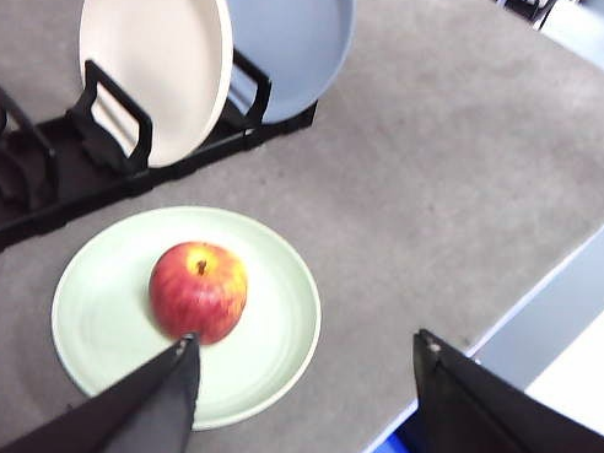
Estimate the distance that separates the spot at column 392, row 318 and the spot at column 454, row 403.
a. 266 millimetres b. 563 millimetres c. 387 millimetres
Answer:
c
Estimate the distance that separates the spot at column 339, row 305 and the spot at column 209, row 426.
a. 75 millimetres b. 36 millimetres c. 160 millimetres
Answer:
c
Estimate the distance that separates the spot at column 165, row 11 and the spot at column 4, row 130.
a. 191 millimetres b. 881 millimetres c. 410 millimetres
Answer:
a
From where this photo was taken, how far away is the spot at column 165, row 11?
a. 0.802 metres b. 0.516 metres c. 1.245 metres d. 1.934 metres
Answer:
b
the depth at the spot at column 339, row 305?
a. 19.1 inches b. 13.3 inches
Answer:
a
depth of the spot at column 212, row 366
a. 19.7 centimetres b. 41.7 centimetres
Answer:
b
